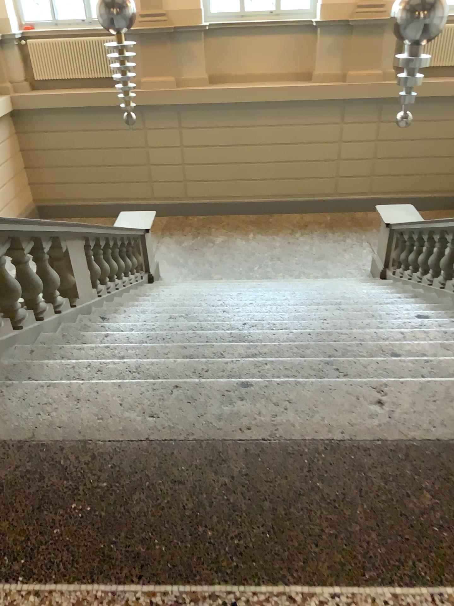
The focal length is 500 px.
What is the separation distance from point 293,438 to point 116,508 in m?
0.67

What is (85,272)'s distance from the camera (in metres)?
4.11

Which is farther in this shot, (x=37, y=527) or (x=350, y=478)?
(x=350, y=478)

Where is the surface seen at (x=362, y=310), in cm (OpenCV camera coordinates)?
(108, 11, 400)

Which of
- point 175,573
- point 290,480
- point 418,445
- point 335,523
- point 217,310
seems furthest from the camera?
point 217,310

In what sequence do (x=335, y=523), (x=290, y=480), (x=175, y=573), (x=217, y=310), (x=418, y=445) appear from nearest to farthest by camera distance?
(x=175, y=573) → (x=335, y=523) → (x=290, y=480) → (x=418, y=445) → (x=217, y=310)

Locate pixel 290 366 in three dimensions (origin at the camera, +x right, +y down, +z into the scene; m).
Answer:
(0.32, 0.35, 2.52)

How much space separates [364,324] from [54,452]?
231 centimetres

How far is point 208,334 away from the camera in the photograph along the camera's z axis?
3.34m

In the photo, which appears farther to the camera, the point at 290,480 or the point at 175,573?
the point at 290,480

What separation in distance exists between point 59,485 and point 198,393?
27.9 inches

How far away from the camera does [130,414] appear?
2.02 m

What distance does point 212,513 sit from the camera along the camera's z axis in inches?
63.4

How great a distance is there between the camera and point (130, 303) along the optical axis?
4.37m

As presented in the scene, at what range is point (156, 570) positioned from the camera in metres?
1.46

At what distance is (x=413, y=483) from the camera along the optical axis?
169cm

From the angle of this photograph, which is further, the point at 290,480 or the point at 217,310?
the point at 217,310

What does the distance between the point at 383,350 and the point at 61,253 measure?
246 cm

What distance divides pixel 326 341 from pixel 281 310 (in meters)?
1.11

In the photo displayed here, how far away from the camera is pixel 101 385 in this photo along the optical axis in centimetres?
228

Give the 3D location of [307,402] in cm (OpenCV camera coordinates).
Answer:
(33, 43, 206)

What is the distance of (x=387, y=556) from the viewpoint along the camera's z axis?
1.47 metres

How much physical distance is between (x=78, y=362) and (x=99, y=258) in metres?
2.35
